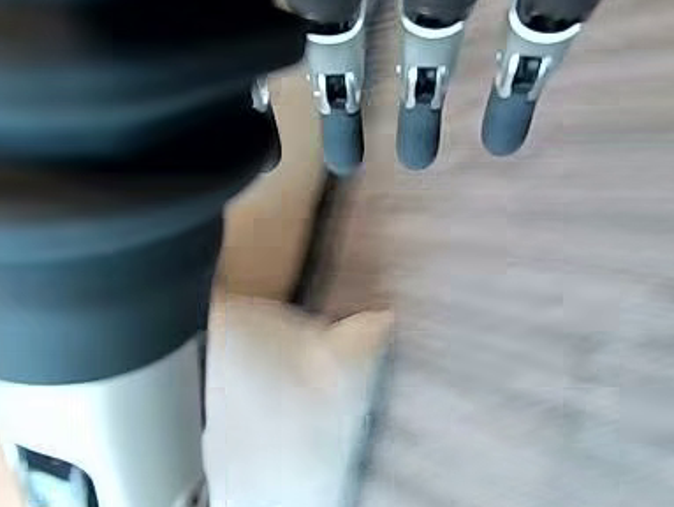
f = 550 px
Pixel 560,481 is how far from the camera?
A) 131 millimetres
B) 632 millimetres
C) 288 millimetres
B
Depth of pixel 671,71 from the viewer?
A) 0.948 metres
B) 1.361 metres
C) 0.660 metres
C
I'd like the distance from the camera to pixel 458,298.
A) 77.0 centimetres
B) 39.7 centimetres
A
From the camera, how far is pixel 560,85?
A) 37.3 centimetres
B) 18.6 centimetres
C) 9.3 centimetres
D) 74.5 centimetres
D
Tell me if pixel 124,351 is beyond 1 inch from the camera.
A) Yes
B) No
A
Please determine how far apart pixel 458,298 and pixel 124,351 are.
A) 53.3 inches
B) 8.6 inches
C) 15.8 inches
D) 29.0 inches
D
